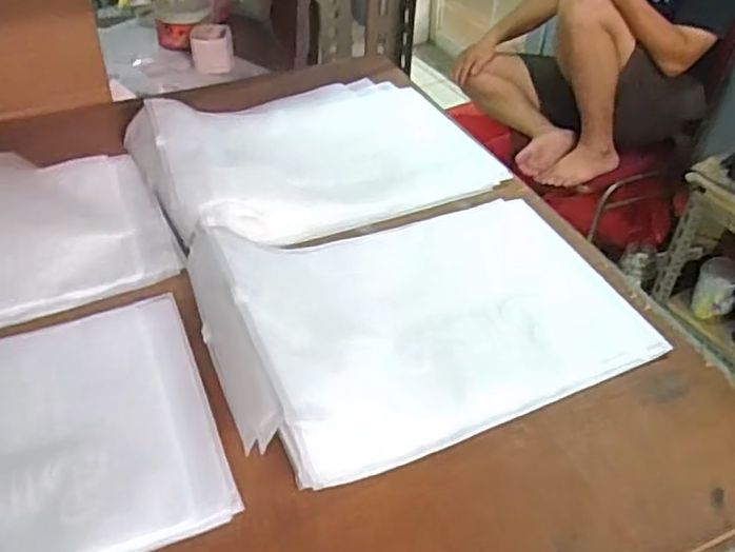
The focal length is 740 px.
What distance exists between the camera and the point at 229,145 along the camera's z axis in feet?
2.020

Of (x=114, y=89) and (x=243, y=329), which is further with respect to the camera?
(x=114, y=89)

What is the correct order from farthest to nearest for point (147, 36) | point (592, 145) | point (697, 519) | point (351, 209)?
point (592, 145) > point (147, 36) > point (351, 209) > point (697, 519)

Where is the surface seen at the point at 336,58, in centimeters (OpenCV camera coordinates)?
(-3.4, -24.0, 81.2)

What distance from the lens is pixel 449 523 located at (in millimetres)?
381

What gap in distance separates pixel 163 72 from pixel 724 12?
171.9 centimetres

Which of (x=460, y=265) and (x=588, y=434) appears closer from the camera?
(x=588, y=434)

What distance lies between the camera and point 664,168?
7.809 feet

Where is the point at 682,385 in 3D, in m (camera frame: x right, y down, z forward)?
(0.196, 0.068, 0.456)

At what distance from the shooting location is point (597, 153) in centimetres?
208.4

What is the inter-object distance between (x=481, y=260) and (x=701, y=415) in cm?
17.6

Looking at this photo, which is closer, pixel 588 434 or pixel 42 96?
pixel 588 434

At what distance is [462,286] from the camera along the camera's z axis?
1.675 ft

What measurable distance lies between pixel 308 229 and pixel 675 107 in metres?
2.052

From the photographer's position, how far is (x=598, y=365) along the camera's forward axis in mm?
458

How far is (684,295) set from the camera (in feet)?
7.250

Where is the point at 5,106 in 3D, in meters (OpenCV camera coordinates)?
(-0.332, -0.155, 0.675)

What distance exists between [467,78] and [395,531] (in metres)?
2.160

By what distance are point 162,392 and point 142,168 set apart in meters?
0.251

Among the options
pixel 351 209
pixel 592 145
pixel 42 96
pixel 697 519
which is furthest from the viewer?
pixel 592 145

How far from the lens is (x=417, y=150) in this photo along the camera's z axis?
64.6 cm

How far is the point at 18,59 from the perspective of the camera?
0.662m

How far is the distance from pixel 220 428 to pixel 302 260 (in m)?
0.132
